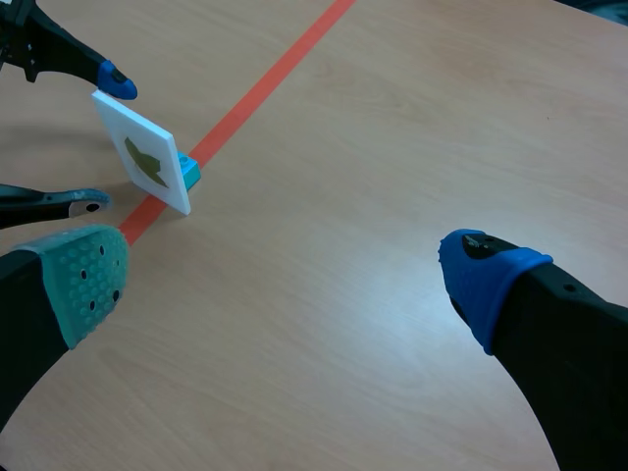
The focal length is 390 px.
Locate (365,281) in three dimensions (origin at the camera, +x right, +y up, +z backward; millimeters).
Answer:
(35, -37, -301)

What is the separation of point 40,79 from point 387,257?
384mm

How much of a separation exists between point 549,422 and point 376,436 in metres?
0.20

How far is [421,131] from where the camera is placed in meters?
0.37

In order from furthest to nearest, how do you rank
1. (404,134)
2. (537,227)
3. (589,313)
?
(404,134)
(537,227)
(589,313)

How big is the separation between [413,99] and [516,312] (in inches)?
13.74

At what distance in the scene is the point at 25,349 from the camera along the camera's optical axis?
76 millimetres

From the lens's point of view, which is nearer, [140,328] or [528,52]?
[140,328]

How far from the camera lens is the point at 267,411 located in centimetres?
25.5

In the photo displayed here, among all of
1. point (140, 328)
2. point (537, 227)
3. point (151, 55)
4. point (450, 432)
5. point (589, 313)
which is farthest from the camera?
point (151, 55)

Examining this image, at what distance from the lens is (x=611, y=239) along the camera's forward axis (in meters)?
0.33

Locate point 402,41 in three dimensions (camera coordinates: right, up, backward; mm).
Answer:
(94, 218, -434)

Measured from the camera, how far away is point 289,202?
329mm

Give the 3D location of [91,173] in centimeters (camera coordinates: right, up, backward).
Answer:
(-20.0, 5.3, -33.2)

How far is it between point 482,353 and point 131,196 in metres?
0.31

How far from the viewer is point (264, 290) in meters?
0.29

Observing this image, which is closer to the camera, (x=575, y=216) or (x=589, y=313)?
(x=589, y=313)

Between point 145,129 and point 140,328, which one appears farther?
point 140,328

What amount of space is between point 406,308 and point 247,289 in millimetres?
122

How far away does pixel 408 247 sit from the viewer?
1.035 feet

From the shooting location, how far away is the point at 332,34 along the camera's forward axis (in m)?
0.43

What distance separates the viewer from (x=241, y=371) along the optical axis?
10.44 inches

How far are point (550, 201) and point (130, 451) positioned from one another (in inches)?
15.08
